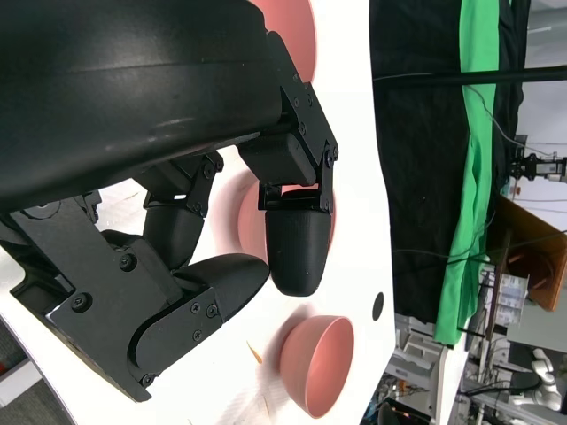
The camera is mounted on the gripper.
- The spot at 326,359 or the spot at 405,219: which one is nearer the camera?
- the spot at 326,359
- Compare the depth of the spot at 396,224 and the spot at 58,367; which is closer to the camera?
- the spot at 58,367
- The spot at 410,211 — depth? Don't use digits.
- ninety-three centimetres
- The spot at 290,408 and the spot at 463,135: which one is nearer to the camera?
- the spot at 290,408
- Give me the direct distance from the spot at 463,135 to the spot at 290,408. Don't use digits.
- sixty-six centimetres
